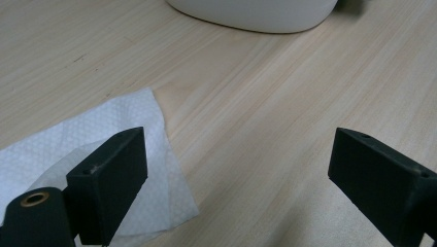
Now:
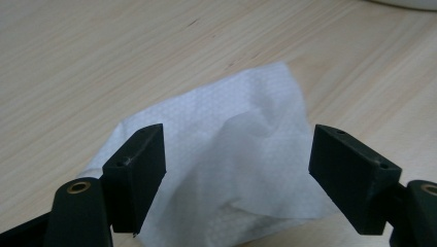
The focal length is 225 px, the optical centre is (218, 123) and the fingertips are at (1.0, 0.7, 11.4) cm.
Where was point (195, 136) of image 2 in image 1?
[59, 167]
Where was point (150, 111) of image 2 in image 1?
[12, 148]
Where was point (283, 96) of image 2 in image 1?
[144, 118]
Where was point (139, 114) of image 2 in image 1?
[0, 153]
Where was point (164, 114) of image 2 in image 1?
[27, 150]
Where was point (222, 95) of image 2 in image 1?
[88, 124]
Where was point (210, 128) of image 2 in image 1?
[76, 157]
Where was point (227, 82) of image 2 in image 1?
[93, 112]
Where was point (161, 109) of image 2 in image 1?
[24, 145]
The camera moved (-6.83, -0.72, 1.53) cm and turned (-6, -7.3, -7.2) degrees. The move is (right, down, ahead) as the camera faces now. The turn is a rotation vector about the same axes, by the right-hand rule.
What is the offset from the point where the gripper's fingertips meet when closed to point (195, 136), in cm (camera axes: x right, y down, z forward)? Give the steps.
Match in image 1: (59, 167)
Lens distortion: small
With the camera's turn undone = (59, 167) rotated by (6, 7.3, 7.2) degrees = (97, 124)
Shift in x = 97 - 195 = -98 px
Pixels from centre = 97 - 218 = -121 px
Depth = (focal length * move right - pixels from centre * move ahead) / shift = (225 * (-6.83) - (-121) * 1.53) / (-98) = (-1536.75 - (-185.13)) / (-98) = -1351.62 / (-98) = 13.8 cm
Right of the camera = (x - centre x) * depth / focal length = (195 - 218) * 13.8 / 225 = -1.4 cm
Down from the camera = (y - centre y) * depth / focal length = (136 - 123) * 13.8 / 225 = 0.8 cm
From the fingertips = (right, down, depth) - fingertips = (-1.4, 0.8, 13.8) - (1.0, 0.7, 11.4) = (-2.4, 0.1, 2.4) cm
Between the fingers? no
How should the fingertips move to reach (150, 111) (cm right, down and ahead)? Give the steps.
Match in image 1: (12, 148)
Lens distortion: small
With the camera's turn undone = (12, 148) rotated by (6, 7.3, 7.2) degrees = (60, 101)
Shift in x = 60 - 150 = -90 px
Pixels from centre = 60 - 218 = -158 px
Depth = (focal length * move right - pixels from centre * move ahead) / shift = (225 * (-6.83) - (-158) * 1.53) / (-90) = (-1536.75 - (-241.74)) / (-90) = -1295.01 / (-90) = 14.4 cm
Right of the camera = (x - centre x) * depth / focal length = (150 - 218) * 14.4 / 225 = -4.4 cm
Down from the camera = (y - centre y) * depth / focal length = (111 - 123) * 14.4 / 225 = -0.8 cm
From the fingertips = (right, down, depth) - fingertips = (-4.4, -0.8, 14.4) - (1.0, 0.7, 11.4) = (-5.4, -1.5, 3.0) cm
Between the fingers? no
